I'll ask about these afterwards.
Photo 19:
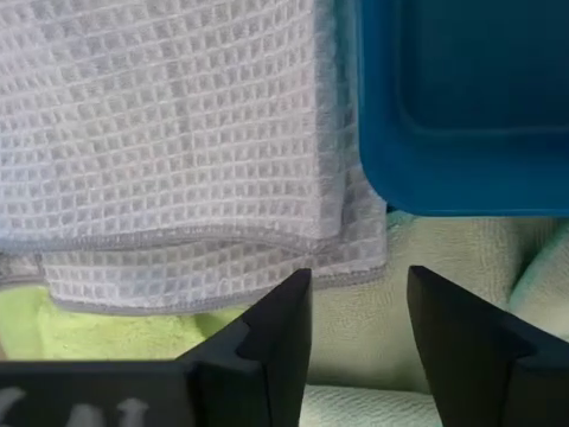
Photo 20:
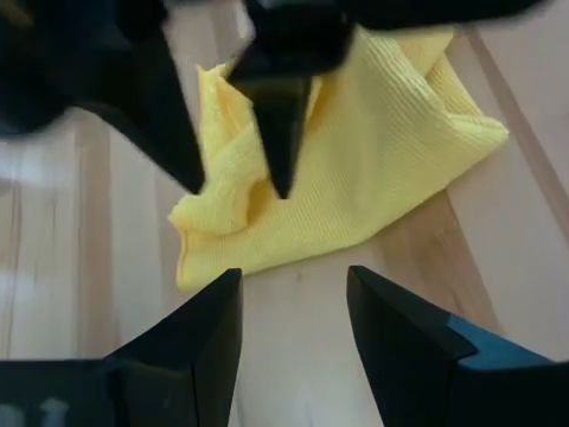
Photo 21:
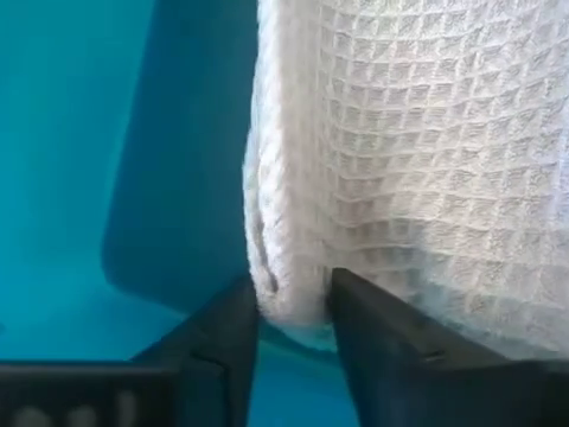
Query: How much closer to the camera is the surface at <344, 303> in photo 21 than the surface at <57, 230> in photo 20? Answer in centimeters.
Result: 21.3cm
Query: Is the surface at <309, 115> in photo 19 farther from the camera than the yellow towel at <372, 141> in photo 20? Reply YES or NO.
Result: NO
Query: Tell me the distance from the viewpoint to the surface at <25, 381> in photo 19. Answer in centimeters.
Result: 3.8cm
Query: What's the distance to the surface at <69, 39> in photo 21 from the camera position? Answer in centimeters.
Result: 16.7cm
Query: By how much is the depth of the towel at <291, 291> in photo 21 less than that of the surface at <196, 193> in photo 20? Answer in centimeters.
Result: 7.7cm
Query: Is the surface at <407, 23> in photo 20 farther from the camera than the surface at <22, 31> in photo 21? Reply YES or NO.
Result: NO
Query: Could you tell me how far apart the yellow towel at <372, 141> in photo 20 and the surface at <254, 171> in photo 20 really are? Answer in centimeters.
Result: 6.2cm
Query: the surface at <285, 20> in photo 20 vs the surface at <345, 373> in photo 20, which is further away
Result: the surface at <345, 373> in photo 20
